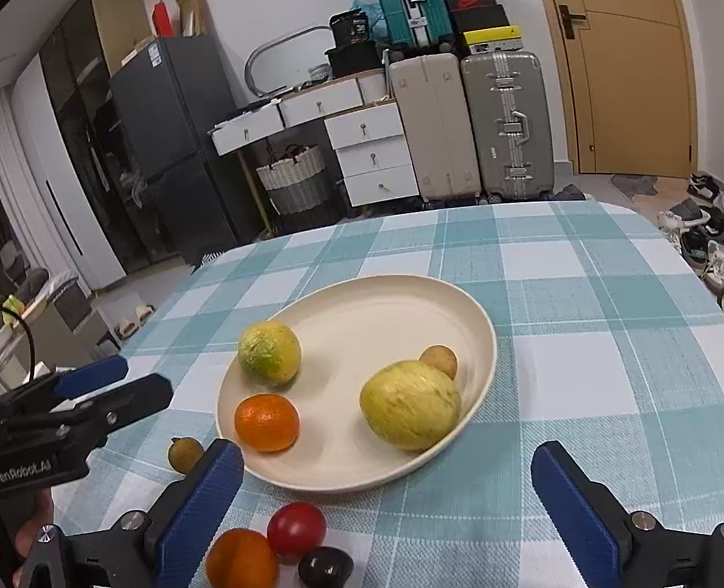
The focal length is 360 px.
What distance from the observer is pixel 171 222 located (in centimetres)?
258.9

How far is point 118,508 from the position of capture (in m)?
0.234

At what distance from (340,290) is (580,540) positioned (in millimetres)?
334

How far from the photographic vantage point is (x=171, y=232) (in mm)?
2637

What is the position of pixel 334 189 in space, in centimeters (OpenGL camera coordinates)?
(-19.3, 71.6, -236.1)

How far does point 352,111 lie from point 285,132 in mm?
577

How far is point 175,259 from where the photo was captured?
3022 mm

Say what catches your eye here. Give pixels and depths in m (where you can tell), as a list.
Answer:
- orange (266, 423): 0.224 m
- dark fruit (326, 570): 0.141 m
- green-yellow fruit (269, 352): 0.281 m
- larger yellow fruit (409, 405): 0.185 m
- red fruit (297, 528): 0.161 m
- small brown fruit (439, 359)

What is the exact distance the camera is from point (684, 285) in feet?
0.878

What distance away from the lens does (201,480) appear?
0.080m

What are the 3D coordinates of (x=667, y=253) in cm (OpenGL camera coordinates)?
(37.4, 6.9, -32.1)

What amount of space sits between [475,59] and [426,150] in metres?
0.624

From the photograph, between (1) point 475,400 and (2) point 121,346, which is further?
(2) point 121,346

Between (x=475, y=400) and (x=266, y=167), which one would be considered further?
(x=266, y=167)

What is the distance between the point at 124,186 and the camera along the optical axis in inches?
102.84

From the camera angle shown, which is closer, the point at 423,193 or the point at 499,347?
the point at 499,347

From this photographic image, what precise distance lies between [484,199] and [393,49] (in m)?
1.097

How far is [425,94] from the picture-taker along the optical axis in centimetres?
174.6
